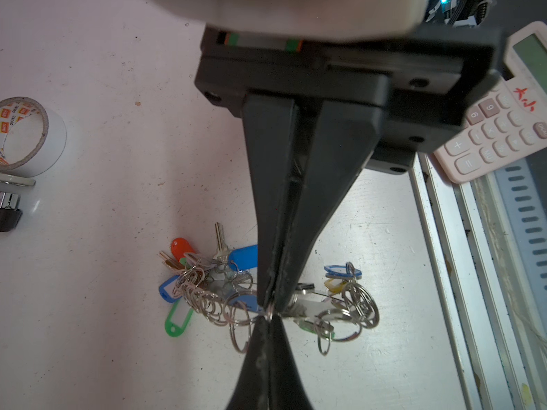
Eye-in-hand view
Input: Is the calculator seen at (522, 107) closer to the right or left edge of the photo?
[A] left
[B] right
Output: B
Input: If the arm is centered on the blue tag seen at (242, 257) and needs to be centered on the calculator seen at (522, 107), does it move left or right in the camera view?
[A] left
[B] right
Output: B
Input: Scanning sideways across the image, starting from which edge, right or left, would the red tag seen at (180, 247) turn up later?
[A] left
[B] right
Output: B
Input: Which way would a fan aimed from the tape roll seen at (18, 136) at the blue tag seen at (242, 257) push the air, left or right as seen by the camera?
[A] left
[B] right
Output: B
Input: If a divider were set up midway between the tape roll seen at (18, 136) and the green tag seen at (178, 320), which compartment would the tape roll seen at (18, 136) end up in, from the camera's view: right or left?
[A] right
[B] left
Output: B
Input: If a perception system reported the red tag seen at (180, 247)'s side relative to the gripper in the camera view with left and right swapped by a bug, which side would it report, right or left?
[A] left
[B] right
Output: B
